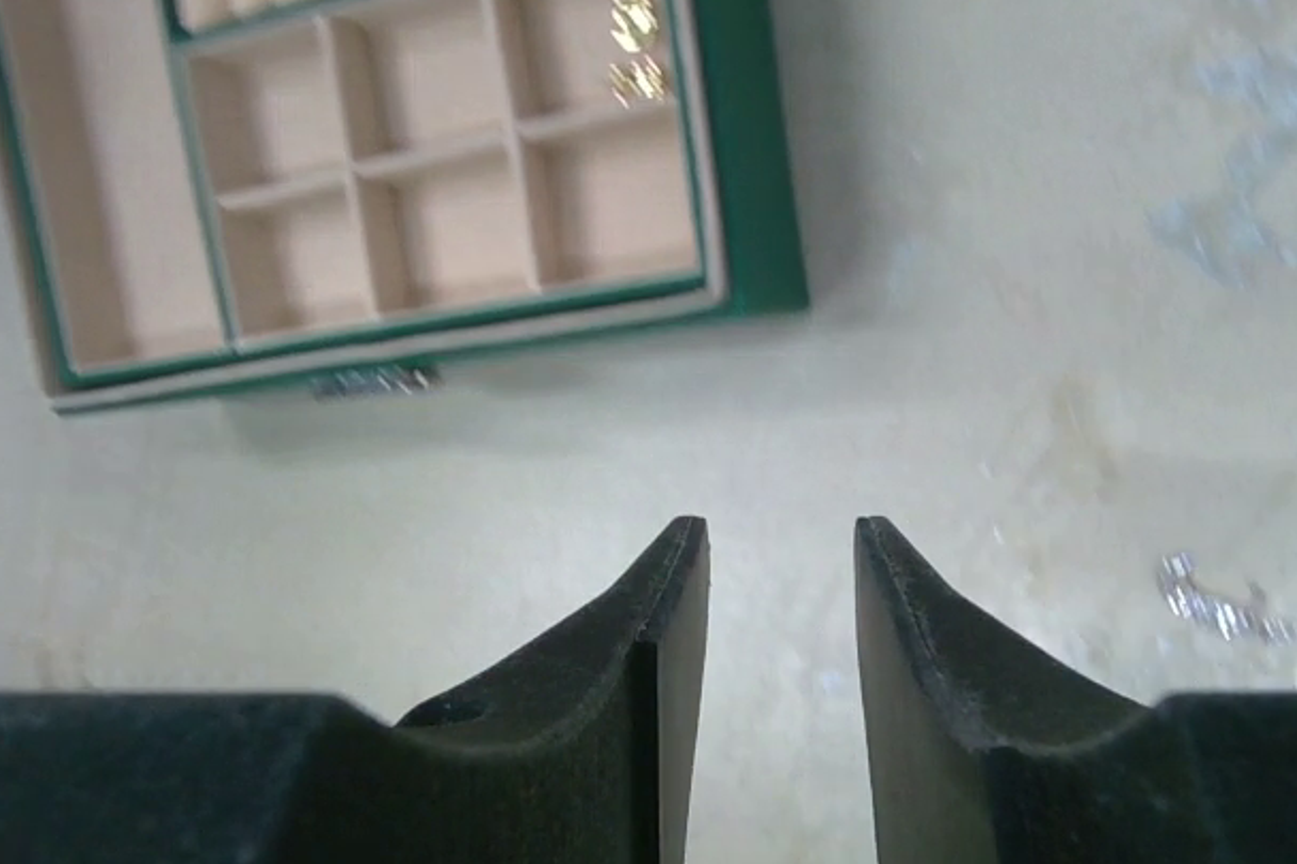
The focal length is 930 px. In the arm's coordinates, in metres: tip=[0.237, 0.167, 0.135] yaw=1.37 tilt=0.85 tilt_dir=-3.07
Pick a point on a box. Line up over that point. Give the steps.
Box: at (355, 180)
Where the gripper would land: (912, 454)
Gap right in the image ≈ -0.138 m
Gap up in the image ≈ 0.076 m
Image right, in the arm's axes = (cos(yaw), sin(yaw)) = (cos(1.37), sin(1.37)) = (0.199, 0.980)
Image up, in the arm's axes = (-sin(yaw), cos(yaw)) = (-0.980, 0.199)
Move = gap right × image right + gap up × image up = -0.138 × (0.199, 0.980) + 0.076 × (-0.980, 0.199) = (-0.102, -0.120) m
Target = tip + move = (0.237, 0.167) + (-0.102, -0.120) = (0.135, 0.047) m
Distance to move = √((-0.102)² + (-0.120)²) = 0.157 m
Lined up already (within 0.02 m)? 0.157 ≥ 0.02, so no
